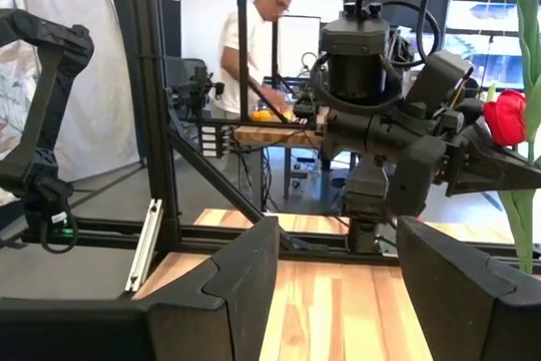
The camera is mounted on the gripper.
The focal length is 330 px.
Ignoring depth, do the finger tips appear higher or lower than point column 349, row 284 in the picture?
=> higher
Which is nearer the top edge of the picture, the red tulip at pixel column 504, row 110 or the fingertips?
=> the red tulip at pixel column 504, row 110
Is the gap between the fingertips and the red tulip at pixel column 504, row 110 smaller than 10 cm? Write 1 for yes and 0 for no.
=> 0
